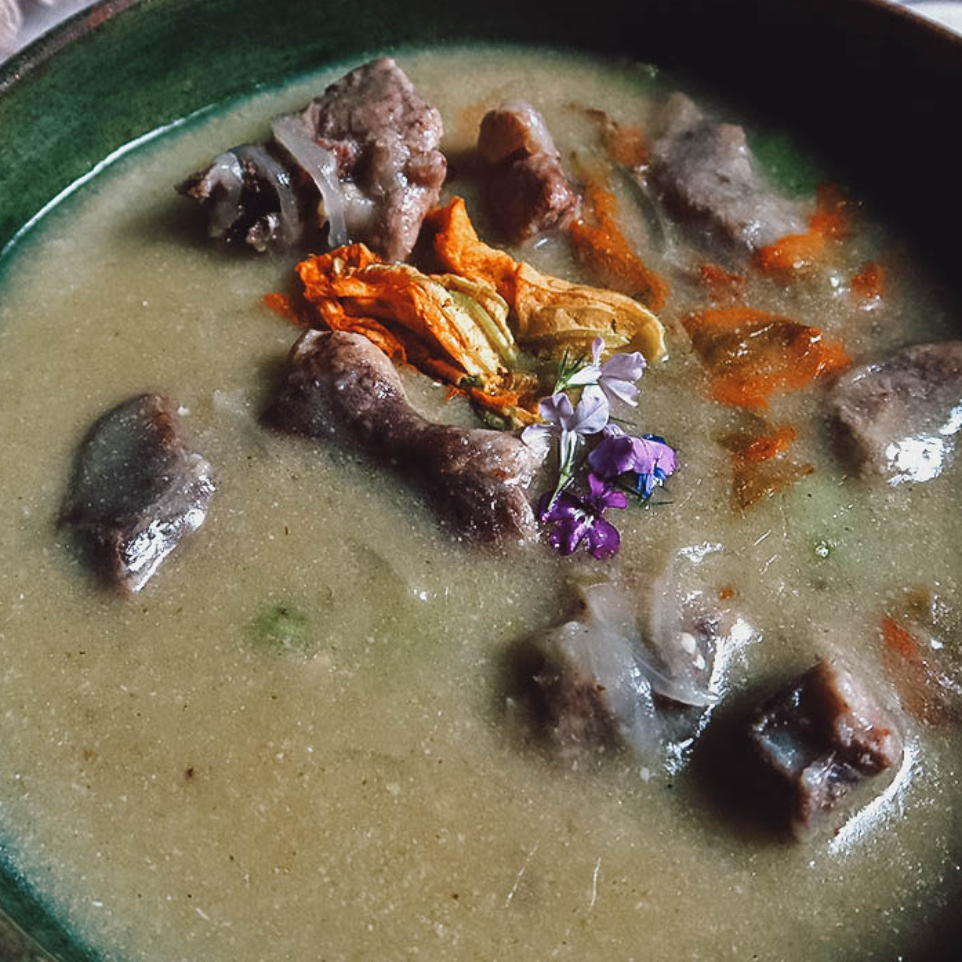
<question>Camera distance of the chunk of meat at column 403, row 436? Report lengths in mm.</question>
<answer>Somewhere near 270 mm.</answer>
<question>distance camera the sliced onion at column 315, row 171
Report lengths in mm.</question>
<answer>About 293 mm.</answer>
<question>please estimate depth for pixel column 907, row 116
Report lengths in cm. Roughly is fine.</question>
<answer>Roughly 31 cm.</answer>
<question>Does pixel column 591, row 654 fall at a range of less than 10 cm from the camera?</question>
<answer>No.</answer>
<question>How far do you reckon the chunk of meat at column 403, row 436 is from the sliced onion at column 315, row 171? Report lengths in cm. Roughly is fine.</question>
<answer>Best guess: 5 cm.</answer>
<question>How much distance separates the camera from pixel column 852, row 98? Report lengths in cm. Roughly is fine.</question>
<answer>That's 32 cm.</answer>
